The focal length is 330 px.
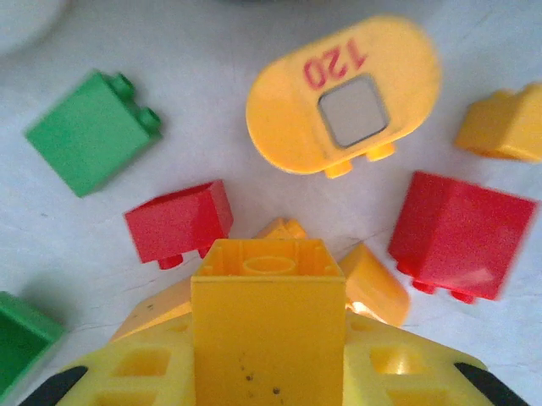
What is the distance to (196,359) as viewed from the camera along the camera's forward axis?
65mm

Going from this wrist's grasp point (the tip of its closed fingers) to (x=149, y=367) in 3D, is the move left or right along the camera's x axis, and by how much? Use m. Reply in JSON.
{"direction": "left", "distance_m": 0.025}

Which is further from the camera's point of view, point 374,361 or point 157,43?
point 157,43

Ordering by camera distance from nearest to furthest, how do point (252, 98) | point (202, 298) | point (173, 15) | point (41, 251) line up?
1. point (202, 298)
2. point (252, 98)
3. point (173, 15)
4. point (41, 251)

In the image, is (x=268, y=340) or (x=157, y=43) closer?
(x=268, y=340)

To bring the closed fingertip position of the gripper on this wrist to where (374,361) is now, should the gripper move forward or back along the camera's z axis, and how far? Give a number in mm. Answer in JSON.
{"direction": "back", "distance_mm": 23}

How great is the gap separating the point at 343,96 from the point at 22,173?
0.449ft

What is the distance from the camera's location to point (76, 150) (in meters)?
0.125

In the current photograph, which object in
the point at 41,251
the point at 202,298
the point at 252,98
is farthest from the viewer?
the point at 41,251

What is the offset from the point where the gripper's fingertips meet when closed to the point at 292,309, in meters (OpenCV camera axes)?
(0.004, -0.014, -0.027)

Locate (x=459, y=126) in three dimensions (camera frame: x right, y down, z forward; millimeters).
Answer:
(80, -32, 137)

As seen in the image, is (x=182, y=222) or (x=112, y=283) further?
(x=112, y=283)

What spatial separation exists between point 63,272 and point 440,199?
16.3 centimetres

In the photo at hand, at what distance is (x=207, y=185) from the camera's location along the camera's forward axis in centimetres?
12.6

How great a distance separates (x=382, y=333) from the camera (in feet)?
0.244

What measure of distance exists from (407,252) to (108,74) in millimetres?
140

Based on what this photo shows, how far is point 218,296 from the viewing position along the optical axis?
0.065 metres

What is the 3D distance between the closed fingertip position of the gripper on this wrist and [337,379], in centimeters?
3.2

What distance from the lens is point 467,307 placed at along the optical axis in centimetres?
15.4

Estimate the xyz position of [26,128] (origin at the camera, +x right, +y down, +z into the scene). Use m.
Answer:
(-0.101, -0.032, 0.138)

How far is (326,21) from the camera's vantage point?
0.424 ft

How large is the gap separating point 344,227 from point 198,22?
10.3 cm

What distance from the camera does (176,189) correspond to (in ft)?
0.471

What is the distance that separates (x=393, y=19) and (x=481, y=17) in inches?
2.20

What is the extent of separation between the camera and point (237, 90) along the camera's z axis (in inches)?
5.31

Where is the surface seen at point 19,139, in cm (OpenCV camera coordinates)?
(-10.5, -2.8, 13.9)

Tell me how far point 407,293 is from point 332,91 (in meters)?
0.098
